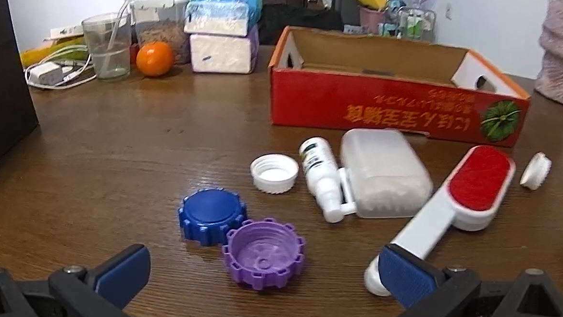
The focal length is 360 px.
Q1. Were the photo printed and hung upside down on a wall, which of the purple cap at x=263, y=260 or the white spray bottle at x=324, y=178 would be seen nearer the ceiling?
A1. the purple cap

Q2. If the white spray bottle at x=324, y=178 were pushed directly away from the blue cap at x=212, y=210, would it move to the right or left in the image?
A2. right

Q3. Suppose an object were set at the exact midpoint of the white spray bottle at x=324, y=178 and the blue cap at x=212, y=210. Would it show up left of the white spray bottle at x=324, y=178 in the image?
A3. yes

